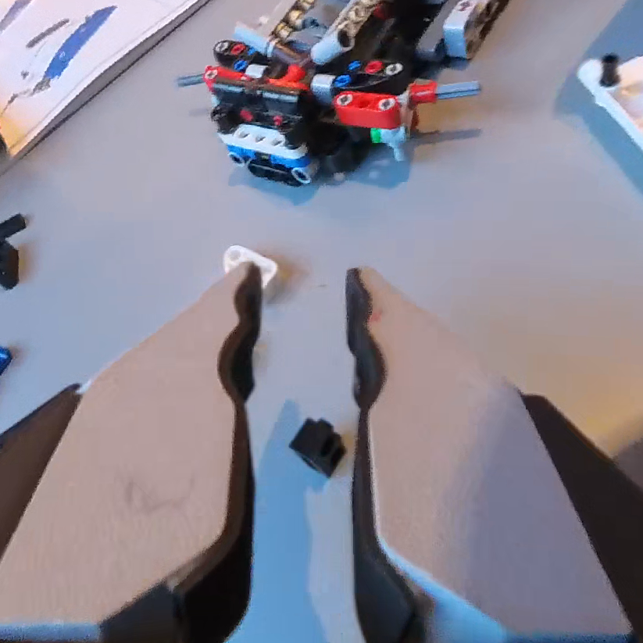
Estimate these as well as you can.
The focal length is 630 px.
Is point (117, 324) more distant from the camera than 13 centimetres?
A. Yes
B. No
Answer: A. Yes
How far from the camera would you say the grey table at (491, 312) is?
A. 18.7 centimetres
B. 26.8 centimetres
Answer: A. 18.7 centimetres
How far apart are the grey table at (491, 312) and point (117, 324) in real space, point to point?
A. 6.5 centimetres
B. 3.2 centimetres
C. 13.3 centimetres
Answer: C. 13.3 centimetres
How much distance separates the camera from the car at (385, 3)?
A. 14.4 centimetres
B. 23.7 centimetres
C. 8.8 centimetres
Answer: B. 23.7 centimetres
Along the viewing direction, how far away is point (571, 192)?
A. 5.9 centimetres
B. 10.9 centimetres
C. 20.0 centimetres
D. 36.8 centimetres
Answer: C. 20.0 centimetres
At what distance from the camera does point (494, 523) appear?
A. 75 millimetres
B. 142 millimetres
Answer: A. 75 millimetres
